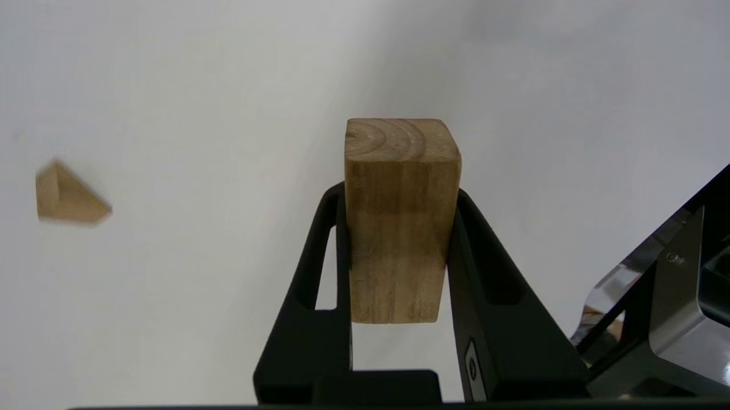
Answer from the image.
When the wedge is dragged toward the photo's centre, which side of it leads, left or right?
right
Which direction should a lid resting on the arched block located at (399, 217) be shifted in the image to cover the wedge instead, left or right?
left
